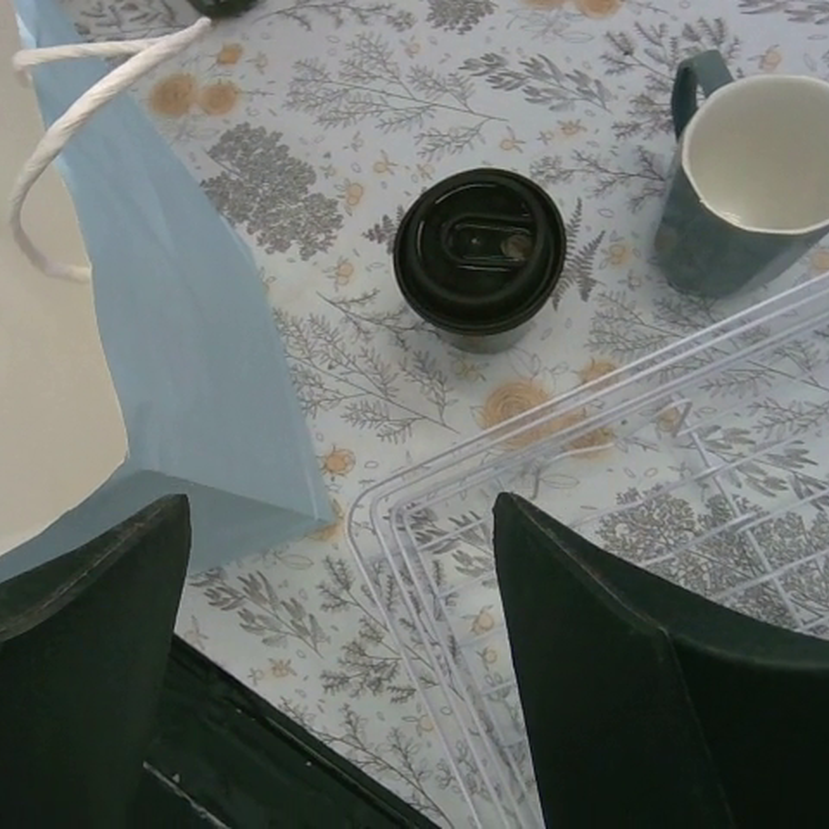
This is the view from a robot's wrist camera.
If the left side of the image is trimmed away right up to the gripper, is the black lid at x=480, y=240 removed? Return JSON.
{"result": "no"}
Which of the two gets the larger horizontal pixel coordinate, the black lid or the grey handled mug? Return JSON.
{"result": "the grey handled mug"}
Which side edge of the frame is the grey handled mug farthest from: left or right? Return JSON.
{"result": "left"}
